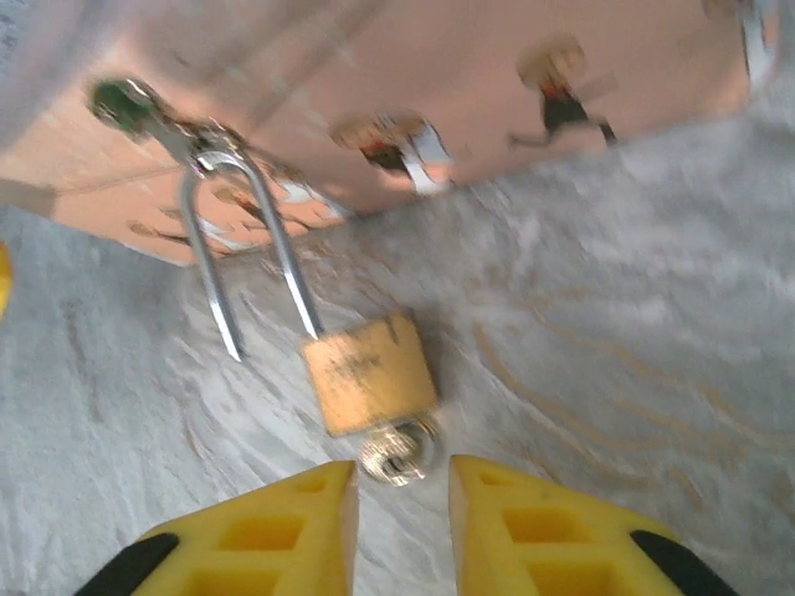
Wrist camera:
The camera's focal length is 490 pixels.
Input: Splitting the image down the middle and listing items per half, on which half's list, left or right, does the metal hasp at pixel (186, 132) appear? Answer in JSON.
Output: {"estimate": "left"}
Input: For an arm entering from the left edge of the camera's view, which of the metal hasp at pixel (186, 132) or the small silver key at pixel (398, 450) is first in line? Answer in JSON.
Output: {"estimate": "the metal hasp"}
